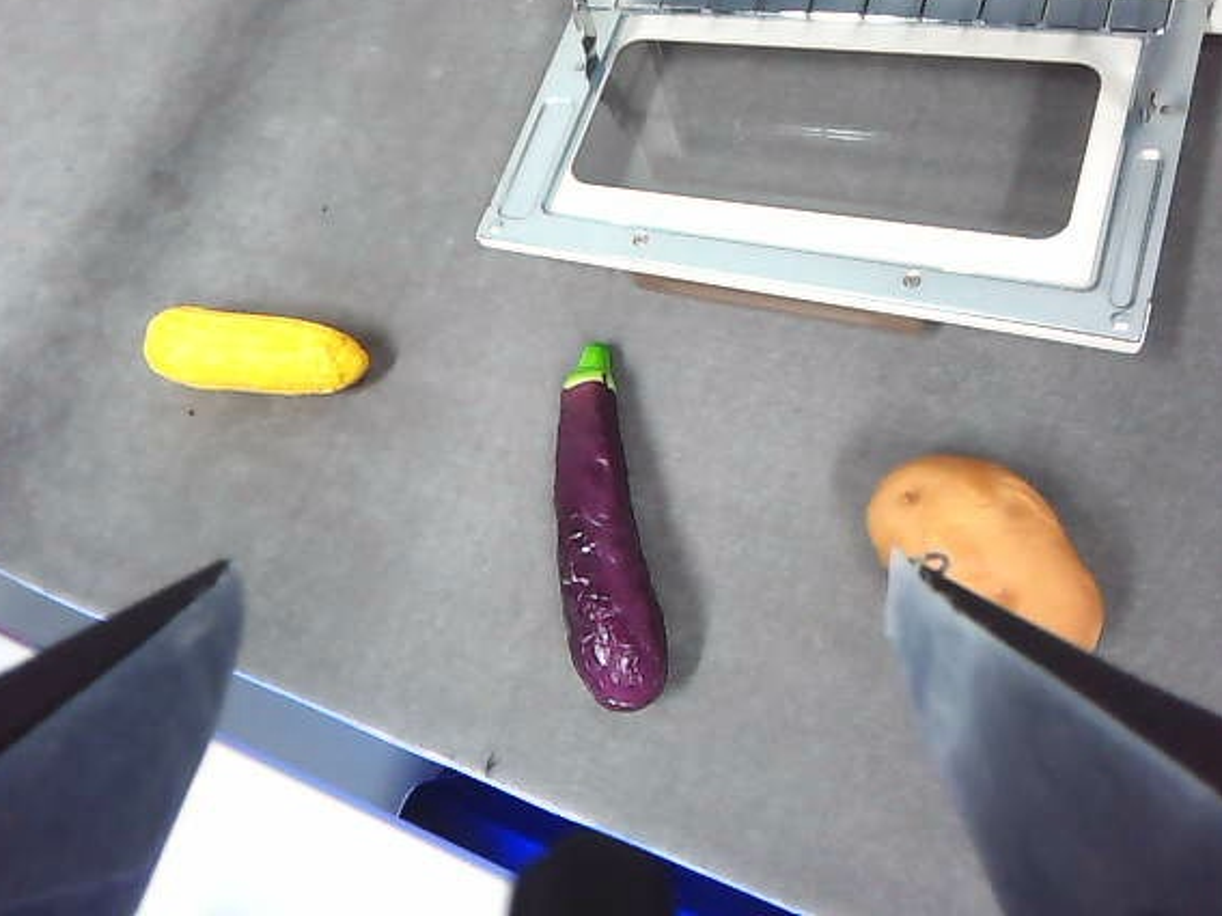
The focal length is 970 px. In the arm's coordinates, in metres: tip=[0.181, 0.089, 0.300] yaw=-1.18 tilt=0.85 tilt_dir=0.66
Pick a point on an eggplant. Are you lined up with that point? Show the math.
Eggplant: pixel (604, 531)
Going straight down, the gripper lands at: (782, 763)
Gap right in the picture ~ -0.062 m
Gap up in the picture ~ 0.087 m
Picture right, in the arm's axes = (cos(yaw), sin(yaw)) = (cos(-1.18), sin(-1.18)) = (0.381, -0.925)
Picture up, in the arm's axes = (-sin(yaw), cos(yaw)) = (0.925, 0.381)
Move = gap right * picture right + gap up * picture up = -0.062 * (0.381, -0.925) + 0.087 * (0.925, 0.381) = (0.057, 0.090) m
Target = tip + move = (0.181, 0.089) + (0.057, 0.090) = (0.238, 0.179) m
Distance to move = sqrt(0.057**2 + 0.090**2) = 0.107 m
Lined up (within 0.02 m)? 0.107 >= 0.02, so no
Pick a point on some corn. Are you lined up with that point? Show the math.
Corn: pixel (255, 348)
Going straight down, the gripper lands at: (782, 763)
Gap right in the picture ~ -0.244 m
Gap up in the picture ~ 0.197 m
Picture right, in the arm's axes = (cos(yaw), sin(yaw)) = (cos(-1.18), sin(-1.18)) = (0.381, -0.925)
Picture up, in the arm's axes = (-sin(yaw), cos(yaw)) = (0.925, 0.381)
Move = gap right * picture right + gap up * picture up = -0.244 * (0.381, -0.925) + 0.197 * (0.925, 0.381) = (0.089, 0.301) m
Target = tip + move = (0.181, 0.089) + (0.089, 0.301) = (0.270, 0.390) m
Distance to move = sqrt(0.089**2 + 0.301**2) = 0.314 m
Lined up (within 0.02 m)? 0.314 >= 0.02, so no
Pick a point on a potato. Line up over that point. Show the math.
Potato: pixel (986, 548)
Going straight down, the gripper lands at: (782, 763)
Gap right in the picture ~ 0.081 m
Gap up in the picture ~ 0.064 m
Picture right, in the arm's axes = (cos(yaw), sin(yaw)) = (cos(-1.18), sin(-1.18)) = (0.381, -0.925)
Picture up, in the arm's axes = (-sin(yaw), cos(yaw)) = (0.925, 0.381)
Move = gap right * picture right + gap up * picture up = 0.081 * (0.381, -0.925) + 0.064 * (0.925, 0.381) = (0.090, -0.051) m
Target = tip + move = (0.181, 0.089) + (0.090, -0.051) = (0.271, 0.038) m
Distance to move = sqrt(0.090**2 + (-0.051)**2) = 0.103 m
Lined up before the move (within 0.02 m)? 0.103 >= 0.02, so no
